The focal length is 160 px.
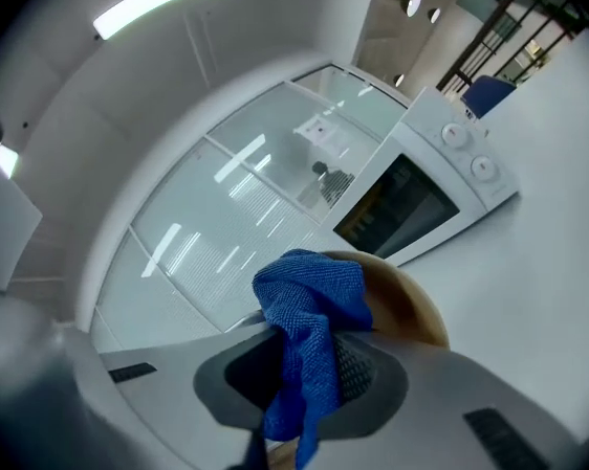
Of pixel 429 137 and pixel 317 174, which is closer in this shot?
pixel 429 137

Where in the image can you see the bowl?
[417,306]

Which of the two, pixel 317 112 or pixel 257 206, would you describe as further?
pixel 317 112

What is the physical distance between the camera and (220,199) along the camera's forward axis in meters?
1.094

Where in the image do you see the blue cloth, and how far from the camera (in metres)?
[309,316], 0.084 metres

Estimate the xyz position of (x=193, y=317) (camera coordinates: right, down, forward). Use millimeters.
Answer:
(-716, 572, 937)

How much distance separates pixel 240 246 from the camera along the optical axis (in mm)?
1039

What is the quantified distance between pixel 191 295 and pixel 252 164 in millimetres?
1051

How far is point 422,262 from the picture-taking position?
30.2 centimetres

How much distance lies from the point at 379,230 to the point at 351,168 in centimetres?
101.3

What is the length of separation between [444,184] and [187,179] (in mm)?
1493

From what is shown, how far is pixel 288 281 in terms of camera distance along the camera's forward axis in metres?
0.099

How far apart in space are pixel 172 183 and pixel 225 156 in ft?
1.639

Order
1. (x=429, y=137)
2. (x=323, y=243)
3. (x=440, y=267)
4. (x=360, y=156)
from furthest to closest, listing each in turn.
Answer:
(x=360, y=156) → (x=323, y=243) → (x=440, y=267) → (x=429, y=137)

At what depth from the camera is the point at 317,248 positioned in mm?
1057

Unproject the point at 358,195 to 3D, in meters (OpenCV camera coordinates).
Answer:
(0.140, -0.088, 0.326)

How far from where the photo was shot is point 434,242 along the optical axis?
27.2 cm

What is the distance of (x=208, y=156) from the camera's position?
45.61 inches

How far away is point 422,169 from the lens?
0.713 ft
